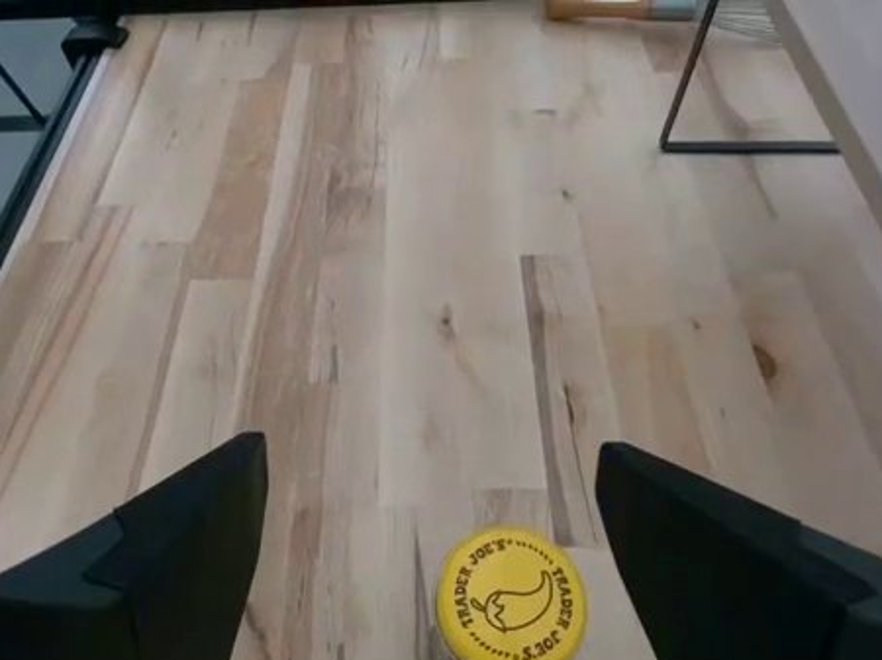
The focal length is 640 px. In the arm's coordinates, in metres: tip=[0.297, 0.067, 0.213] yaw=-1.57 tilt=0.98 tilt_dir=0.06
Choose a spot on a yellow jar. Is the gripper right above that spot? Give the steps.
Yellow jar: pixel (512, 598)
Where the gripper would land: (439, 625)
Gap right in the image ≈ 0.024 m
Gap up in the image ≈ 0.008 m
Image right, in the arm's axes = (cos(yaw), sin(yaw)) = (cos(-1.57), sin(-1.57)) = (0.001, -1.000)
Image up, in the arm's axes = (-sin(yaw), cos(yaw)) = (1.000, 0.001)
Move = gap right × image right + gap up × image up = 0.024 × (0.001, -1.000) + 0.008 × (1.000, 0.001) = (0.008, -0.024) m
Target = tip + move = (0.297, 0.067) + (0.008, -0.024) = (0.305, 0.043) m
Length of the move = √(0.008² + (-0.024)²) = 0.025 m
Lined up (within 0.02 m)? 0.025 ≥ 0.02, so no
